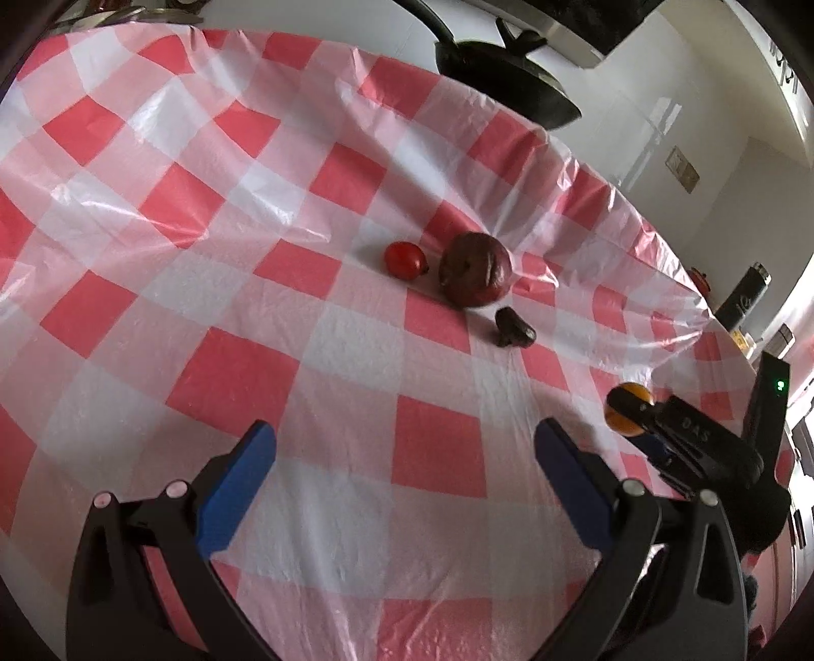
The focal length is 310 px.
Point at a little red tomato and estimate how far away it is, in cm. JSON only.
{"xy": [404, 259], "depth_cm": 25.2}
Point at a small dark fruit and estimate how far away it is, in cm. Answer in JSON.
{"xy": [513, 330], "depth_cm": 24.7}
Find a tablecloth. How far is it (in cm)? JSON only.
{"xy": [254, 253], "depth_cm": 20.7}
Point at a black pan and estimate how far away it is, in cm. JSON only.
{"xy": [503, 76], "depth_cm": 34.1}
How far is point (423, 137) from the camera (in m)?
0.237
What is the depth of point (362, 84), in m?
0.202
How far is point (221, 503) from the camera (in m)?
0.065
